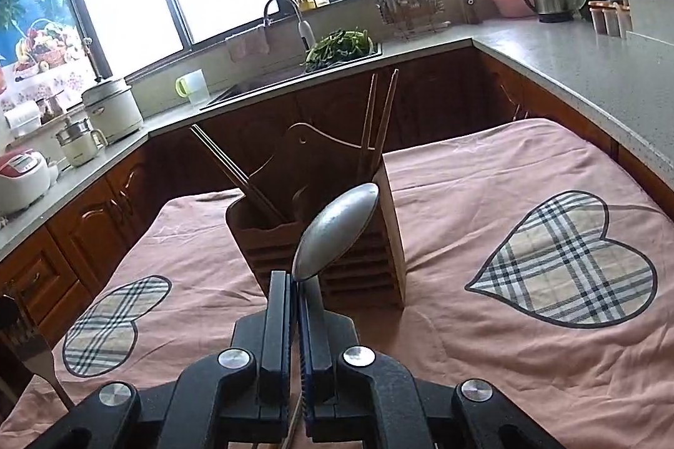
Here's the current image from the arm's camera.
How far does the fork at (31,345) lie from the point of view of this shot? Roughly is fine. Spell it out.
eighteen centimetres
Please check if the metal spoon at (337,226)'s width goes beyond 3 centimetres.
no
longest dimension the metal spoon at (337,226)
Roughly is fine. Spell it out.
four centimetres
